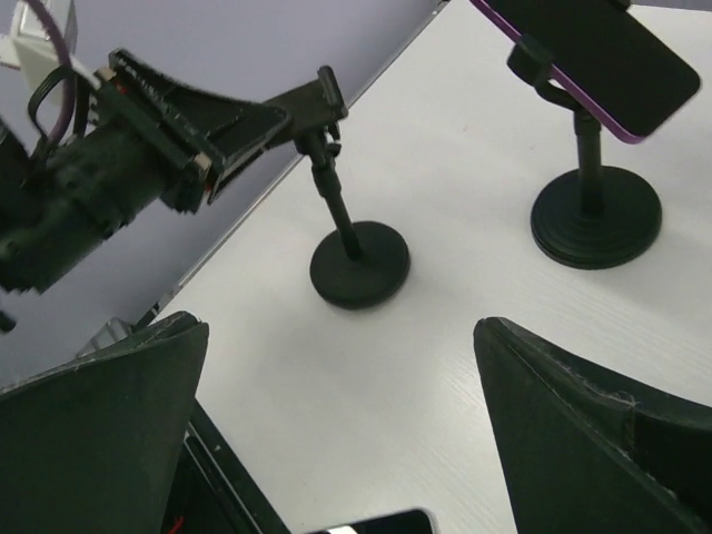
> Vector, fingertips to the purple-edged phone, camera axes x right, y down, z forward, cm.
(16.9, -13.2, 13.6)
